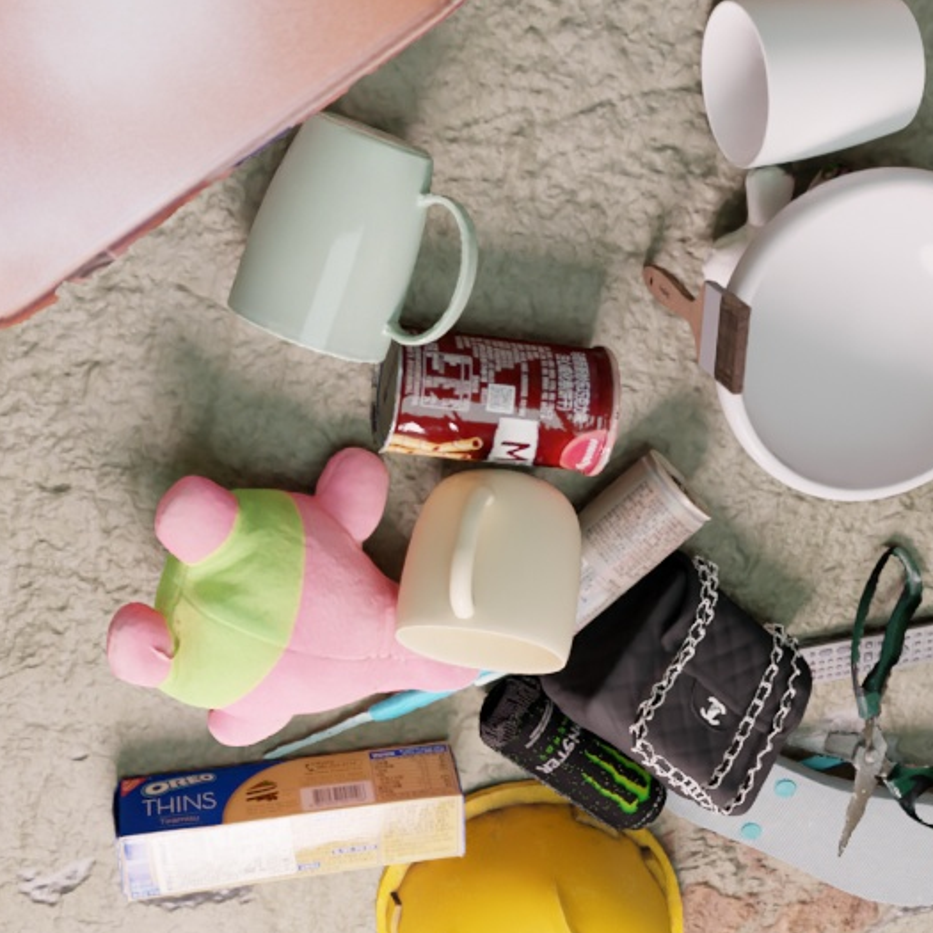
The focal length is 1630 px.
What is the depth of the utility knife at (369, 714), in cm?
99.7
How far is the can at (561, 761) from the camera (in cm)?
103.0
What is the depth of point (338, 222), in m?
0.751
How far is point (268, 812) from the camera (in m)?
0.970
